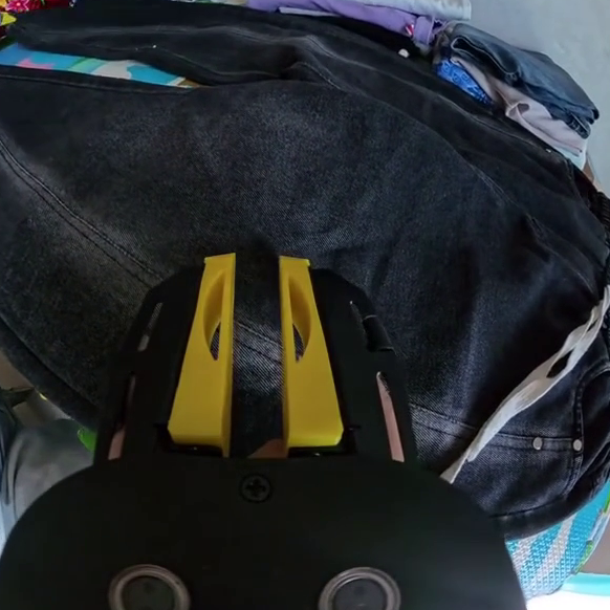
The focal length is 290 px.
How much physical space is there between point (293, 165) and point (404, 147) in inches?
3.75

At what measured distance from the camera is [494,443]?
0.636 ft

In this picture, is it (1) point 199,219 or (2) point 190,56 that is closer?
(1) point 199,219

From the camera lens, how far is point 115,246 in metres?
0.179

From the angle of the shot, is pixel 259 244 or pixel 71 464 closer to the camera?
pixel 259 244

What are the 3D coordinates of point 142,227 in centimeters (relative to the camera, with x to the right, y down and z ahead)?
(-11.9, -5.4, 18.8)

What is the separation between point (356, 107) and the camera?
20.6cm

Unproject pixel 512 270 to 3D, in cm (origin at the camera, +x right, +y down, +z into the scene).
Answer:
(18.8, -2.3, 23.3)

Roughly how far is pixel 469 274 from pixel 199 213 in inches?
8.63

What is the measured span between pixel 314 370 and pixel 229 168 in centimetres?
18.8

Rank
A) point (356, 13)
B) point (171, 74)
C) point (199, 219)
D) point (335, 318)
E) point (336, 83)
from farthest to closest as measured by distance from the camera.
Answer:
point (356, 13) → point (171, 74) → point (336, 83) → point (199, 219) → point (335, 318)

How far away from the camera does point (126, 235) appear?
18.3 centimetres

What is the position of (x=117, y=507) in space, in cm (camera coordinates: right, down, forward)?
(-3.2, 3.9, 4.1)

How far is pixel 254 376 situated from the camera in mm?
176

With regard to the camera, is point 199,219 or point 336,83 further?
point 336,83

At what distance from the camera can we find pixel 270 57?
277 mm

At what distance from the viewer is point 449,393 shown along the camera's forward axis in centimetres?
19.5

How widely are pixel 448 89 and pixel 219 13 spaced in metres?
0.453

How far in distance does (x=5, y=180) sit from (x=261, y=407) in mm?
321

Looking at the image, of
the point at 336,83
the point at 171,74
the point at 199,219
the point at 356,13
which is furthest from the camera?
the point at 356,13

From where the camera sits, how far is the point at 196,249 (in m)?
0.191

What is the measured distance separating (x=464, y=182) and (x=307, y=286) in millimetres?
224

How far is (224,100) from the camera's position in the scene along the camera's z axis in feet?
0.725
